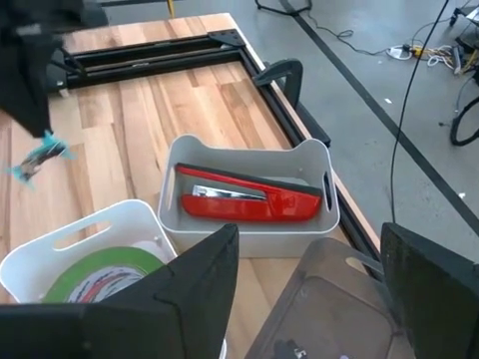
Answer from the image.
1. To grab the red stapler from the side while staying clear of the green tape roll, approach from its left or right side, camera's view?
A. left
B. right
B
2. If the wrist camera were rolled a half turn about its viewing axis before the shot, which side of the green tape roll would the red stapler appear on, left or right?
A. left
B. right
A
